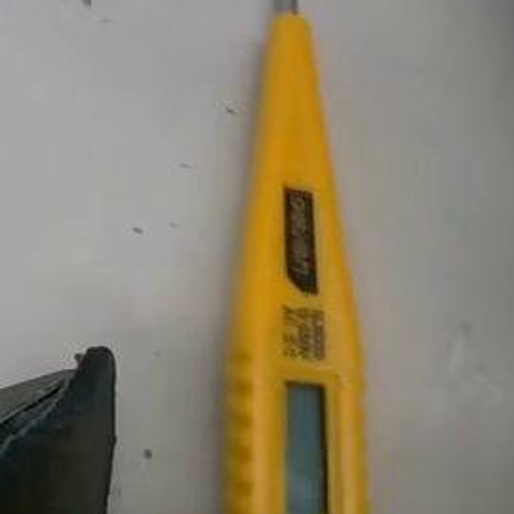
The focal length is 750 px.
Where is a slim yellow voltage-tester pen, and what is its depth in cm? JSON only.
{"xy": [297, 454], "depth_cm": 9.0}
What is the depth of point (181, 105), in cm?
11.5
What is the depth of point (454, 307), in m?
0.11
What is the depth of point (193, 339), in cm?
10.5
